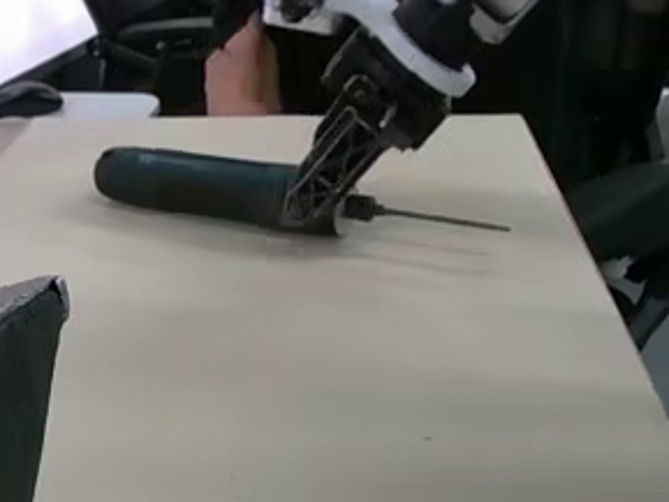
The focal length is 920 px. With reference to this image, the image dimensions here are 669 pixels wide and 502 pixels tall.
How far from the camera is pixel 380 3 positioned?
0.475m

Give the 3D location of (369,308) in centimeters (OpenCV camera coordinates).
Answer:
(1.7, 2.9, 47.4)

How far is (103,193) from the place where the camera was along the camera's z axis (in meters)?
0.591

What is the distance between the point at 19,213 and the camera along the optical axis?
1.915 ft

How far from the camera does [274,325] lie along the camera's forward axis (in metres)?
0.460

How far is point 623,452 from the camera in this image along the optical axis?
1.223 ft

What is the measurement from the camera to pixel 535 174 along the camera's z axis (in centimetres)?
63.3

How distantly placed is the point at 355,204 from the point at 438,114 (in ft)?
0.283

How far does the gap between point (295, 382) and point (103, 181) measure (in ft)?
0.781

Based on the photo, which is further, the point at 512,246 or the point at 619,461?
the point at 512,246

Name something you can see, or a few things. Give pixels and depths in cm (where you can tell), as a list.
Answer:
- beige table (445, 394)
- electric screwdriver (223, 186): 55.2 cm

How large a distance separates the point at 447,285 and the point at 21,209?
0.279 m

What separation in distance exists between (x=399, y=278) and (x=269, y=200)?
0.305 feet

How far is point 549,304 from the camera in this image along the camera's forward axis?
0.479m

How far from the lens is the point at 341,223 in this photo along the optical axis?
21.93 inches

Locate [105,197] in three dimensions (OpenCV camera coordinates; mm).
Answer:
(-149, -35, 601)
